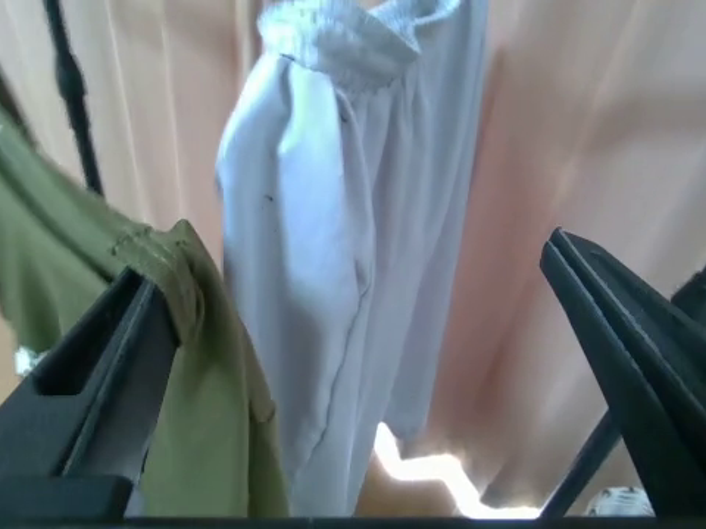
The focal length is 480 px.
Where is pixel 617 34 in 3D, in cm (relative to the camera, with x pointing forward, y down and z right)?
(50.4, -24.1, 27.7)

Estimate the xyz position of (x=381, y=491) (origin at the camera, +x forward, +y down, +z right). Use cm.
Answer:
(101.9, 48.6, 6.3)

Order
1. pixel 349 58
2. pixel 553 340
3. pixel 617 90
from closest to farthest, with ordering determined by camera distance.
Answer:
pixel 349 58, pixel 617 90, pixel 553 340

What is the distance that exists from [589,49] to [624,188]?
17.2cm

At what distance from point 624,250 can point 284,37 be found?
55.1 centimetres

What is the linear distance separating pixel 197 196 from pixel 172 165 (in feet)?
0.243

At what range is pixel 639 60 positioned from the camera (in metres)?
0.509

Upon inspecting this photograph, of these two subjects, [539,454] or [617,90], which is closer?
[617,90]

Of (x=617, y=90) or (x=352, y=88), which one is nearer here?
(x=352, y=88)

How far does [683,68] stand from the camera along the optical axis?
0.497 metres

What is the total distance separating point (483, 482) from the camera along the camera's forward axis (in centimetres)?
101.0

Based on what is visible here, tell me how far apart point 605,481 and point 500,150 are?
0.456m

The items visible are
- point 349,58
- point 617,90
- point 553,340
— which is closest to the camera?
point 349,58

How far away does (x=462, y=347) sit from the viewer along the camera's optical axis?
84.5cm

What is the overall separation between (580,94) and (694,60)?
107 millimetres

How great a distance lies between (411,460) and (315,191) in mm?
950

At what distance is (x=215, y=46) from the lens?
2.344 feet

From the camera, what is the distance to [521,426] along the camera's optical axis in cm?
86.9

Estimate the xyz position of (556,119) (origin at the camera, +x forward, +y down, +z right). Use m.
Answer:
(0.573, -0.172, 0.243)

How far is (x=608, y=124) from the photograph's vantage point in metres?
0.553

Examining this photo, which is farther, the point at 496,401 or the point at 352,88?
the point at 496,401

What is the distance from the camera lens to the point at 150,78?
80.8 cm

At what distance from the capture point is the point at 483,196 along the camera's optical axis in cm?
67.2
